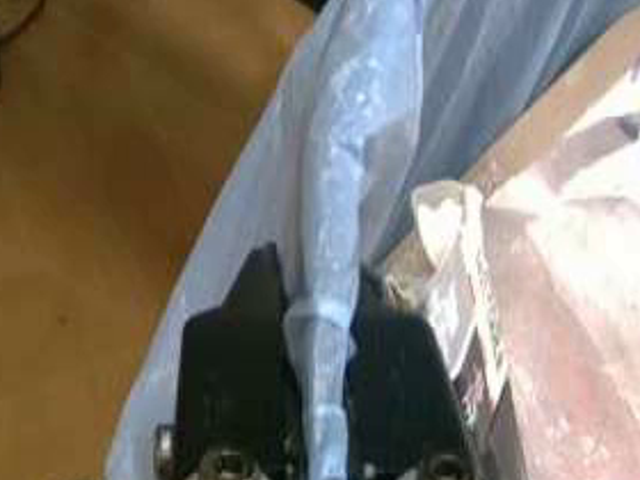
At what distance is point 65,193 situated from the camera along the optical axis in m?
1.09

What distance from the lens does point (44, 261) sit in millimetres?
1021

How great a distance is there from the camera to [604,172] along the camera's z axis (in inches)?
7.02

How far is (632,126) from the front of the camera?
0.592 feet

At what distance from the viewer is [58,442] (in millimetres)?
913

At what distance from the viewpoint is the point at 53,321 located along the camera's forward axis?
3.234 feet

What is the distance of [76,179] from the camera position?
3.653ft

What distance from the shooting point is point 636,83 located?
18.2 cm

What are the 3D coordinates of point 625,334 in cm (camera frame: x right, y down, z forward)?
(6.6, 1.6, 17.1)

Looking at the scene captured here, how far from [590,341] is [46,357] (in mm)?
900

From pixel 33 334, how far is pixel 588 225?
2.983 ft

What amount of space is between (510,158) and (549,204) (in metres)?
0.01

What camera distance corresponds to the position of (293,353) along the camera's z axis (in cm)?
11.4

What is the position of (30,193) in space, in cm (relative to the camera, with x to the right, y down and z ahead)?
(-42.9, -5.2, 106.1)

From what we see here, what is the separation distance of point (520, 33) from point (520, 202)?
2.9 centimetres

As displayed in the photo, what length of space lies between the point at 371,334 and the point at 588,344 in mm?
71

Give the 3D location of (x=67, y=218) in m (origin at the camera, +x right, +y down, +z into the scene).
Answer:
(-0.377, -0.024, 1.072)
